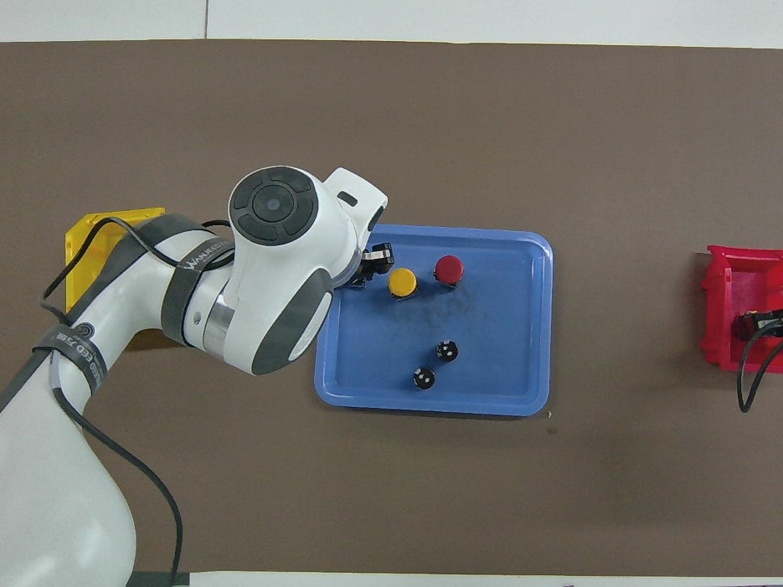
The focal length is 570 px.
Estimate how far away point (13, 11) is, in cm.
92.1
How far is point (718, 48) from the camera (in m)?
0.895
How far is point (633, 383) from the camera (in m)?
0.842
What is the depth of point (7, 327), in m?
0.848
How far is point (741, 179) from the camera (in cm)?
87.6
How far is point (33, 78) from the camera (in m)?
0.895
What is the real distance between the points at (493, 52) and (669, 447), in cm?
64.9
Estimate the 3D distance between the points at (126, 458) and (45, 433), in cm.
49.3
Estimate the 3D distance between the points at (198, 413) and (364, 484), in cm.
26.3
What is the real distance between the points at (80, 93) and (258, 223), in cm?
66.1
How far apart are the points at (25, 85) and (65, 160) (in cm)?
13.7
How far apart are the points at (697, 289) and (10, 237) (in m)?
1.038
